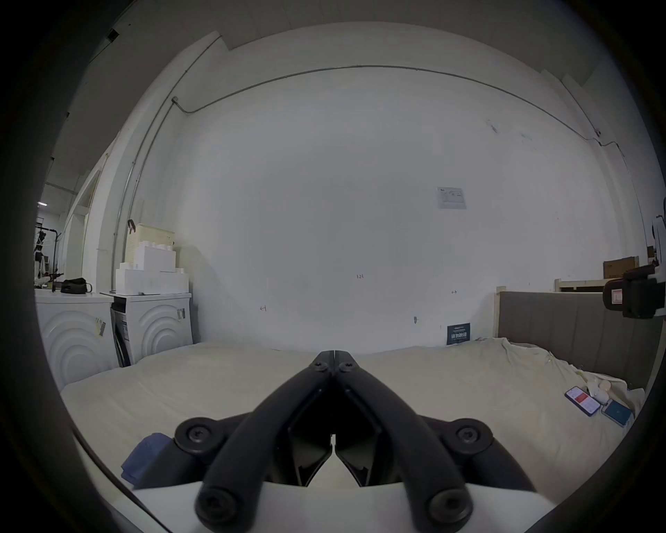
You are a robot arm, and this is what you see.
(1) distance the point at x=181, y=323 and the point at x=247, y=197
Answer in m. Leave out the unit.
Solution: 1.058
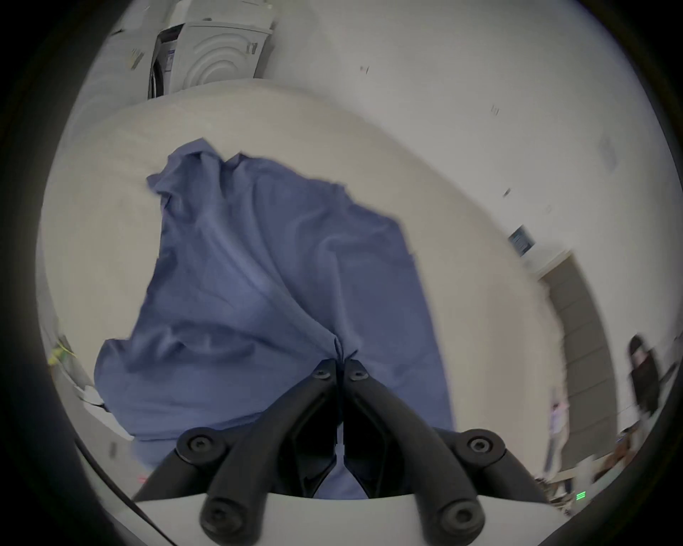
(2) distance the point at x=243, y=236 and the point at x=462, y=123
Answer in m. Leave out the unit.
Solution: 1.095
